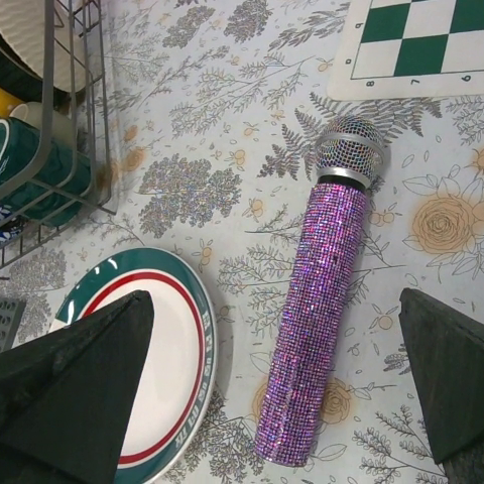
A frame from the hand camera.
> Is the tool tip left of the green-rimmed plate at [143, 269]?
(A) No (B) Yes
(A) No
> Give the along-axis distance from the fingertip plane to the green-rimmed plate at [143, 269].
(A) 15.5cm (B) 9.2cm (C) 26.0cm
(A) 15.5cm
